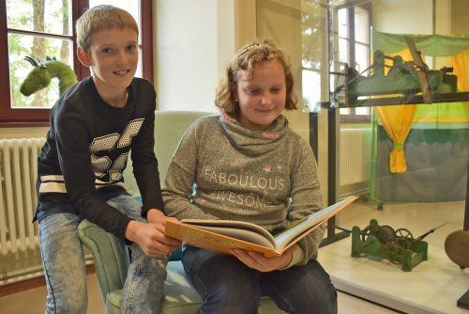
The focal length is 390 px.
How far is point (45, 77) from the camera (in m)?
1.508
